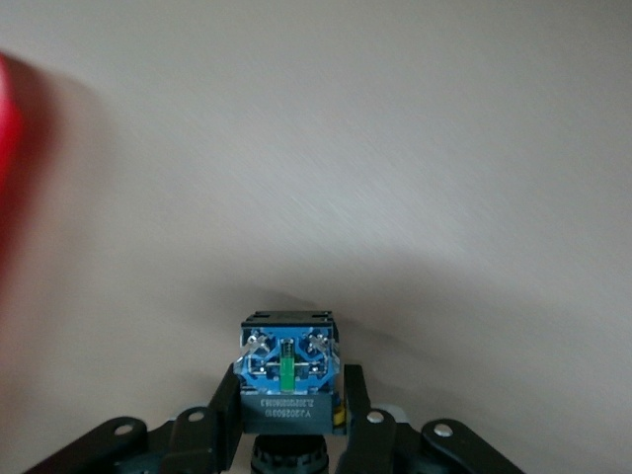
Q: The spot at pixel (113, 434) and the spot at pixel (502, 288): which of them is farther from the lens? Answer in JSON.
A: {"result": "spot at pixel (502, 288)"}
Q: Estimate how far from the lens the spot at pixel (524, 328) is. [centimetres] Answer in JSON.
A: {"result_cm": 15.9}
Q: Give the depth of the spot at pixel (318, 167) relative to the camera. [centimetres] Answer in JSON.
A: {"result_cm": 17.0}
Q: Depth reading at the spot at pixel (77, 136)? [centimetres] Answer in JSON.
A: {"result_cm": 18.2}
